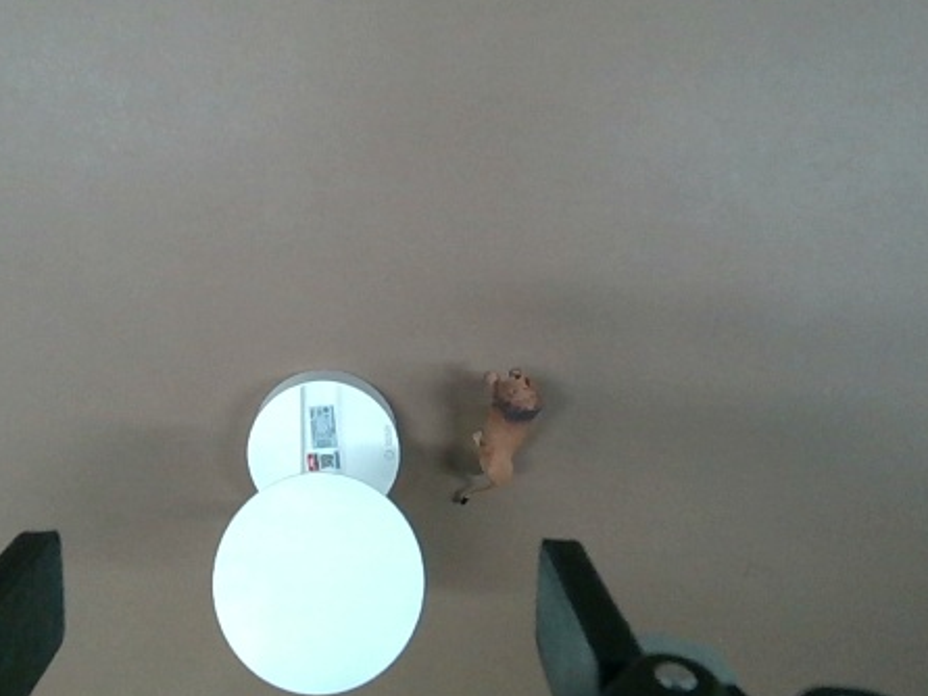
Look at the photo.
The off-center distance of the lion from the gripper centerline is 5.1 inches right.
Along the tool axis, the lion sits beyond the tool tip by 16.6 inches.
